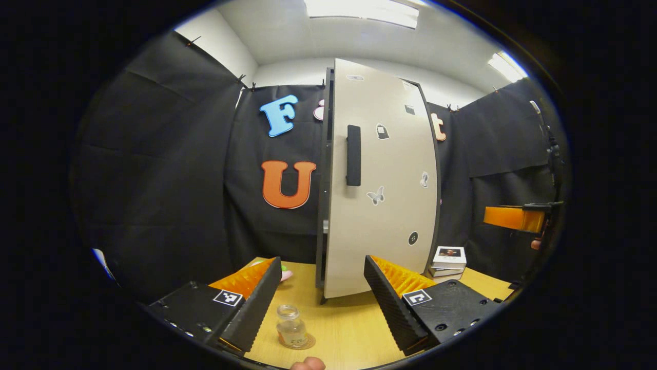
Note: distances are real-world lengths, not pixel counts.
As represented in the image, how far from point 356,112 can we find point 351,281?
44.0 cm

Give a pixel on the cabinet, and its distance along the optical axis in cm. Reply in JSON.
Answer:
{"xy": [379, 195], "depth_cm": 34.4}

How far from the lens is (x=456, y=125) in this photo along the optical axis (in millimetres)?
950

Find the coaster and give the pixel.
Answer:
(303, 343)

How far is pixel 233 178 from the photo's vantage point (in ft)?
2.755

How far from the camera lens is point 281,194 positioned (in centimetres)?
85.6

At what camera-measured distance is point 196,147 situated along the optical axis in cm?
62.3

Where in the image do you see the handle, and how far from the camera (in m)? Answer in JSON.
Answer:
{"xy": [353, 155], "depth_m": 0.322}

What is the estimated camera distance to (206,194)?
69.6 cm

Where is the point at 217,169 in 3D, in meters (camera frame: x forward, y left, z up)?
(0.767, 0.606, 0.100)

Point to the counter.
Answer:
(343, 329)

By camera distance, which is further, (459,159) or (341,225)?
(459,159)

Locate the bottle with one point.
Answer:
(290,327)

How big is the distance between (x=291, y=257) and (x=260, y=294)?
33.53 inches

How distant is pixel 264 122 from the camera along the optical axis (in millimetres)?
909

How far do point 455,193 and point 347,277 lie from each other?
3.377 feet

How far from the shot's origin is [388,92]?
0.388m

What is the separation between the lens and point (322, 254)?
404 mm

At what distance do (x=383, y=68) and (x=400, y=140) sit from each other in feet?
5.525

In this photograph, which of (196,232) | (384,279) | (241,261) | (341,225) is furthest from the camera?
(241,261)

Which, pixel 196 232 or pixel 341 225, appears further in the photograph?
pixel 196 232

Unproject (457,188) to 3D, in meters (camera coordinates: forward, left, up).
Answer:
(0.884, -0.915, -0.025)
